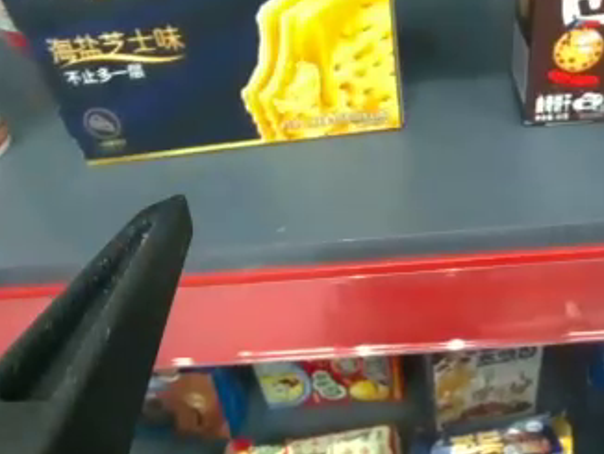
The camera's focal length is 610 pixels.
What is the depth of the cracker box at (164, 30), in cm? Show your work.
True span ~ 15.6 cm
Endpoints: (30, 44), (389, 8)
Span in the image = sqrt((389 - 30)**2 + (44 - 8)**2) = 361 px
Distance = focal length * true span / span in the image = 610 * 15.6 / 361 = 26.4 cm
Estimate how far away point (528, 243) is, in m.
0.25
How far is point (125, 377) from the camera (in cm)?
9.5
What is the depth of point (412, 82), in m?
0.34
